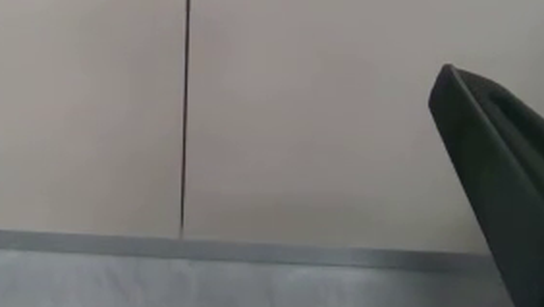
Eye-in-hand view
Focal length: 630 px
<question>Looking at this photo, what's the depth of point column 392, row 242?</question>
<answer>approx. 0.821 m</answer>
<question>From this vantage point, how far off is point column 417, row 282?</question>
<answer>approx. 0.936 m</answer>
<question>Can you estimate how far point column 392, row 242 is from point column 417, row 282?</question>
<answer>approx. 0.145 m</answer>
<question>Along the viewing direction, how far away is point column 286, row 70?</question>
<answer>approx. 0.606 m</answer>
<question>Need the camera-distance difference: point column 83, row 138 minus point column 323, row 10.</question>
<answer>approx. 0.095 m</answer>
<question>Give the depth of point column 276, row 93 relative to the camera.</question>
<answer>approx. 0.628 m</answer>
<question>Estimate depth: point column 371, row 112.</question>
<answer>approx. 0.655 m</answer>
